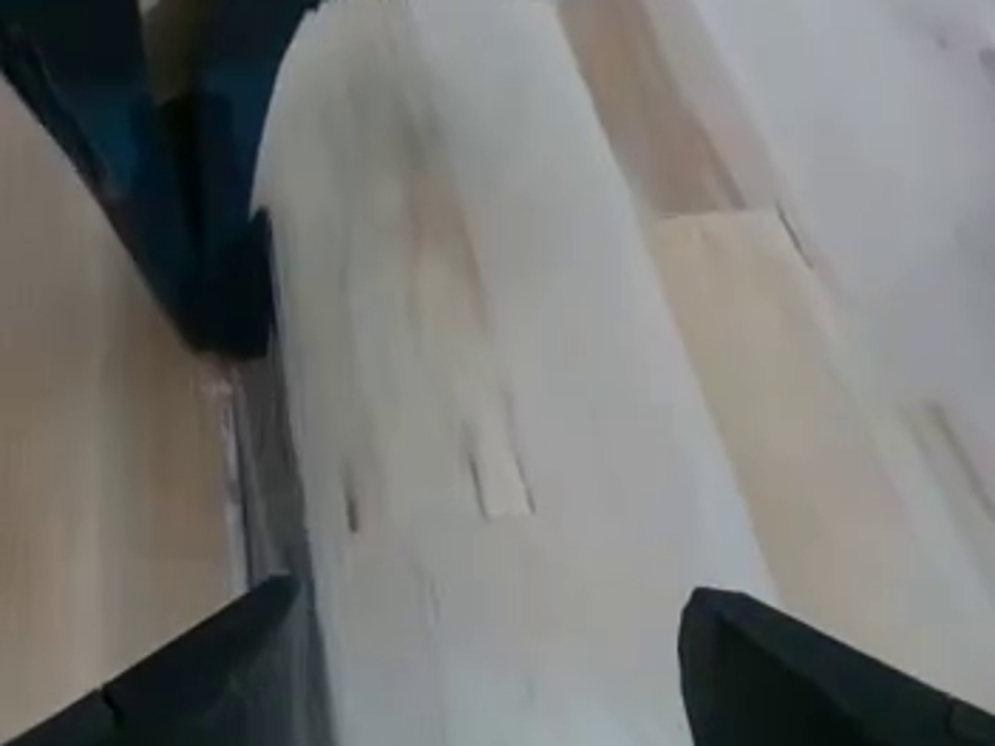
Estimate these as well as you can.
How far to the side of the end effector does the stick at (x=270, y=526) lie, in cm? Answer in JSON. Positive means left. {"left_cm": 3.8}
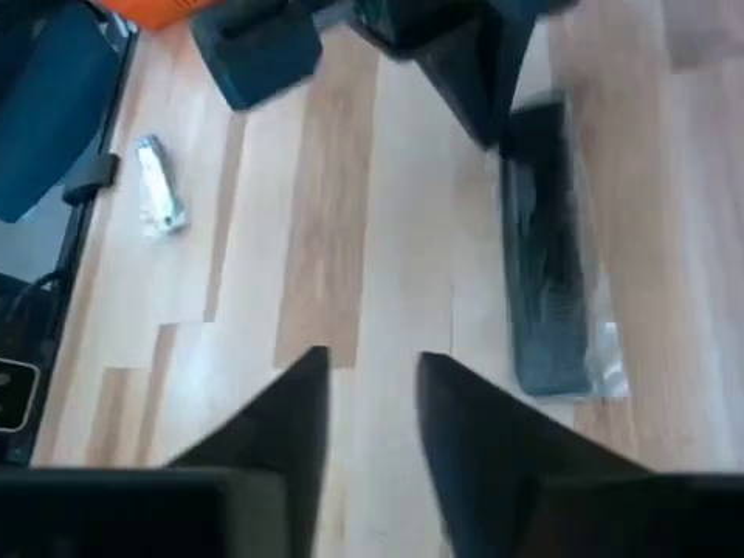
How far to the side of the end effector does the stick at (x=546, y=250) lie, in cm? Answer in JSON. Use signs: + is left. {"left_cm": -7.5}
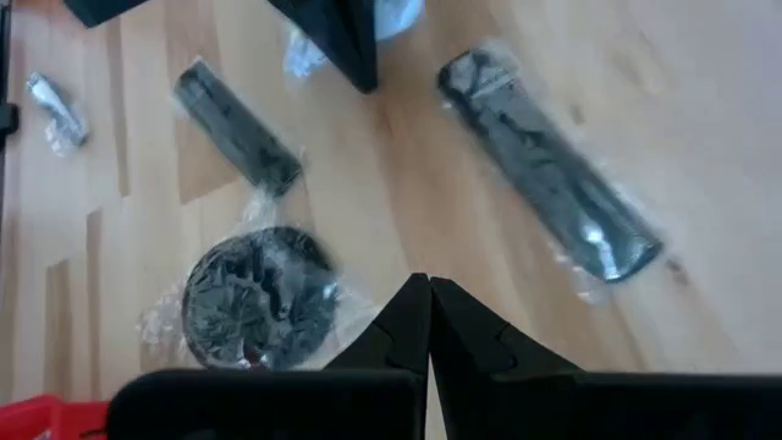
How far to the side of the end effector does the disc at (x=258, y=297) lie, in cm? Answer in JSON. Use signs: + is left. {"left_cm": 8.0}
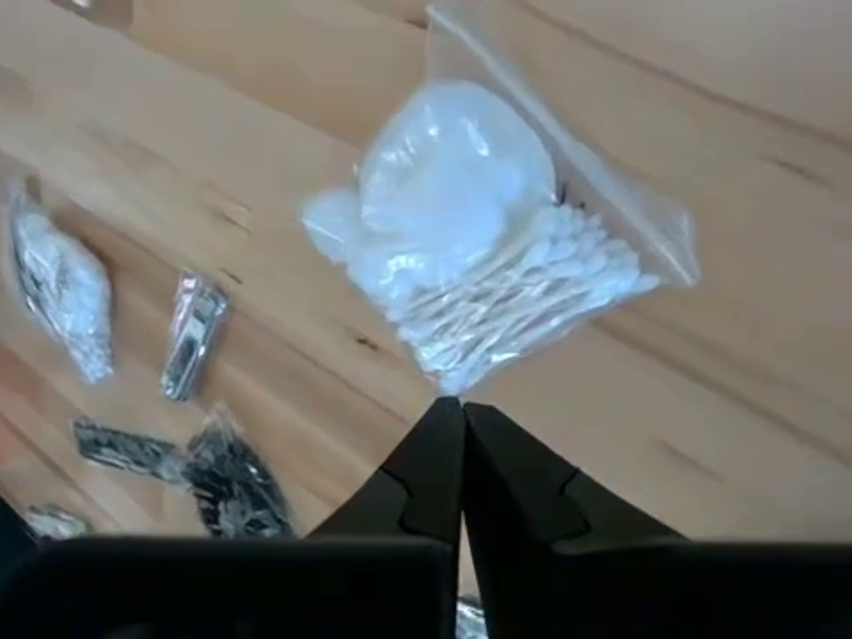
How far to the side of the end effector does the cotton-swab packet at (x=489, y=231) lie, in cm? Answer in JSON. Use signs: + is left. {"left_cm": -1.3}
